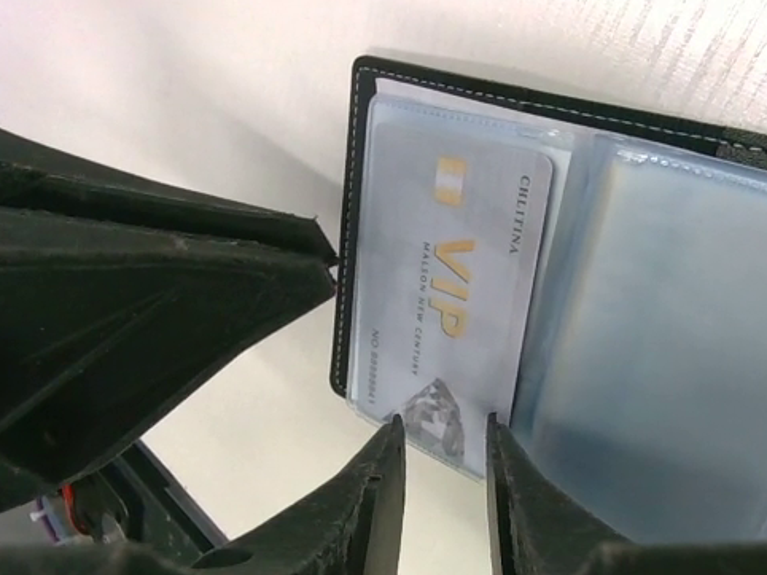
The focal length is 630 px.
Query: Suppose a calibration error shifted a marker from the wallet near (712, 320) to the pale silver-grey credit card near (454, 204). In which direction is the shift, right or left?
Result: left
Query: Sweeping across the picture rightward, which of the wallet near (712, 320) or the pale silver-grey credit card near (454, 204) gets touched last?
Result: the wallet
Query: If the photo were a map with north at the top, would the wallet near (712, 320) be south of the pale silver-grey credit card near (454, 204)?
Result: yes
